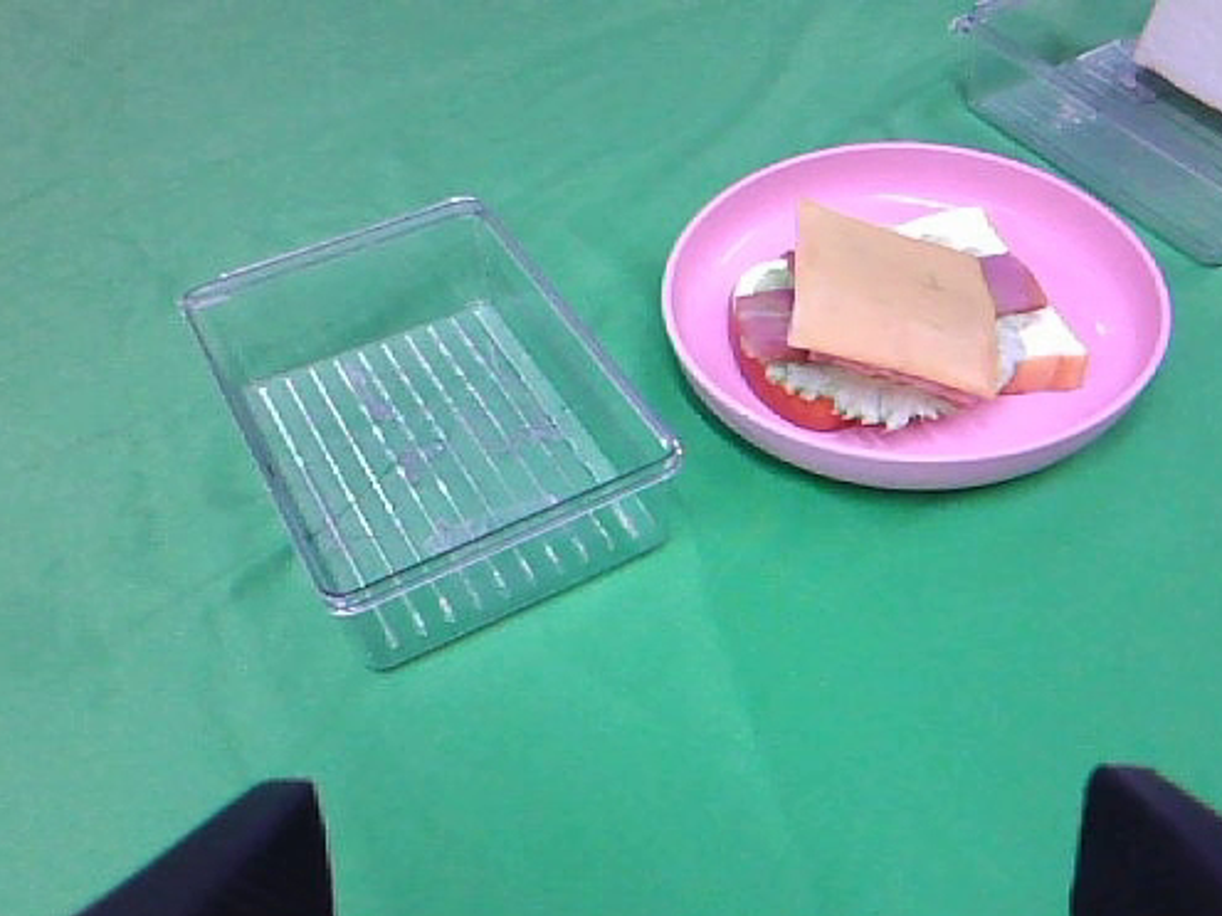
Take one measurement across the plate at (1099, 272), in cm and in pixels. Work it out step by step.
Actual size: about 20.7 cm
Edge pixels: (665, 314), (1168, 314)
Apparent size = 1168 - 665 = 503 px
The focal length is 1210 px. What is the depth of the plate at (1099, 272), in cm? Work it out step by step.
Distance from the camera = focal length * actual size / apparent size = 1210 * 20.7 / 503 = 49.8 cm
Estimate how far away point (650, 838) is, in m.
0.387
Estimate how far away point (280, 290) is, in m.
0.512
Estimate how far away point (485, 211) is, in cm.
53.1
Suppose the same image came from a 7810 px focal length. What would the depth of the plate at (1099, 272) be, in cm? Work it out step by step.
Distance from the camera = focal length * actual size / apparent size = 7810 * 20.7 / 503 = 321.4 cm
